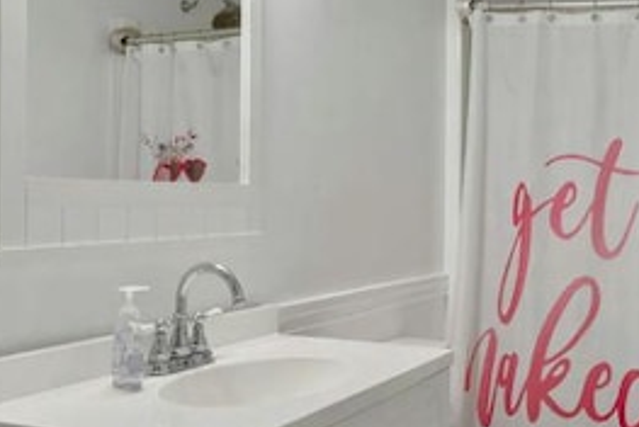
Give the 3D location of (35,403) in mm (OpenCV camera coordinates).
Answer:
(-407, 282, 1376)

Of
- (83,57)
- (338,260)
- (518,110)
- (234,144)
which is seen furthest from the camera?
(518,110)

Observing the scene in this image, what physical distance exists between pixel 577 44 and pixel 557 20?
0.33 ft

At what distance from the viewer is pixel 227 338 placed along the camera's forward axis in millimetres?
1805

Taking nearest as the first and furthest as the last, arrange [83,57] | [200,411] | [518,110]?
[200,411]
[83,57]
[518,110]

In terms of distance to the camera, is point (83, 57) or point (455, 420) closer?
point (83, 57)

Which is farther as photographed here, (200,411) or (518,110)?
(518,110)

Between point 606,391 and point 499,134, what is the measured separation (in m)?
0.88

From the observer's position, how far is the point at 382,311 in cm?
242

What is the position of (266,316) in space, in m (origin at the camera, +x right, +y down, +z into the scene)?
(-0.11, 0.22, 1.92)

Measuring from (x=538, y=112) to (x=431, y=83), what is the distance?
354 millimetres

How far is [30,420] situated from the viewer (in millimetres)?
1286

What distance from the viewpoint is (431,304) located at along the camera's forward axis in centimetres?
271

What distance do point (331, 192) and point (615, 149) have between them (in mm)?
948

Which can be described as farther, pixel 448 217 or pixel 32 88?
pixel 448 217

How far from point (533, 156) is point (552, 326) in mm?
542

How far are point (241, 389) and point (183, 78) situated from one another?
61cm

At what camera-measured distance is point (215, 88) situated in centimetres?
183

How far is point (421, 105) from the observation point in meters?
2.66

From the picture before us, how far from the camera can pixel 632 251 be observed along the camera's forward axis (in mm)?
2491

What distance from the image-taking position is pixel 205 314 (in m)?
1.66

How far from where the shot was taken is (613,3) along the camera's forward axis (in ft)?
8.29

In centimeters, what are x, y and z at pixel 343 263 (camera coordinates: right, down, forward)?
(7, 13, 225)
